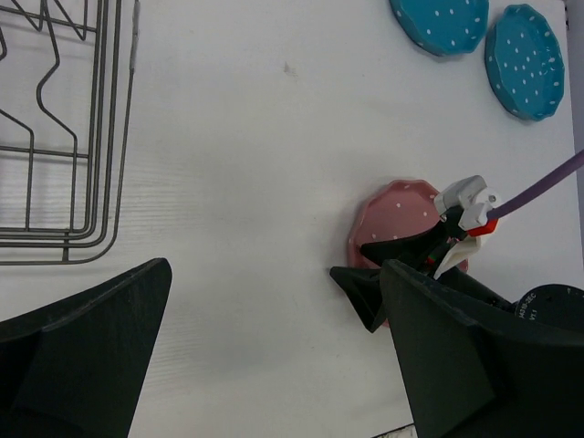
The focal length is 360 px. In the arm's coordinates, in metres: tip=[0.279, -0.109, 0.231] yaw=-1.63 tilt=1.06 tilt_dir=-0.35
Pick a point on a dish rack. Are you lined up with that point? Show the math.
Dish rack: at (64, 141)
Spot straight below the gripper: (177, 263)
Gap right in the image ≈ -0.099 m
Gap up in the image ≈ 0.101 m
Image right, in the arm's axes = (cos(yaw), sin(yaw)) = (cos(-1.63), sin(-1.63)) = (-0.059, -0.998)
Image up, in the arm's axes = (-sin(yaw), cos(yaw)) = (0.998, -0.059)
Move = gap right * image right + gap up * image up = -0.099 * (-0.059, -0.998) + 0.101 * (0.998, -0.059) = (0.107, 0.093) m
Goal = tip + move = (0.279, -0.109) + (0.107, 0.093) = (0.386, -0.016) m
Distance to move = sqrt(0.107^2 + 0.093^2) = 0.142 m
Lined up (within 0.02 m)? 0.142 >= 0.02, so no
